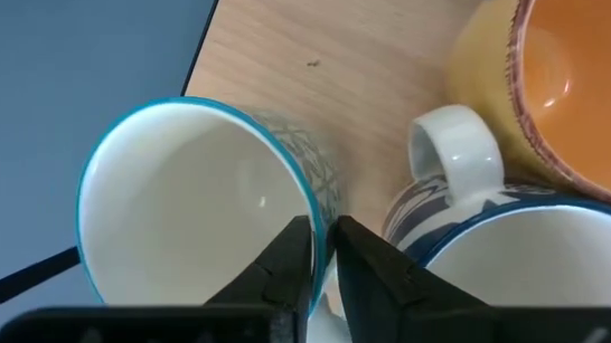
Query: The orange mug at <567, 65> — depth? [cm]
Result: 18.7 cm
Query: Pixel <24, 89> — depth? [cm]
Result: 26.4 cm
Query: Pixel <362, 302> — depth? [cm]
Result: 8.2 cm
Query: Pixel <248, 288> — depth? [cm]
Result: 6.3 cm
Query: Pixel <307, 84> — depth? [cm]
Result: 20.3 cm
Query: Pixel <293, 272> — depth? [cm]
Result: 7.0 cm
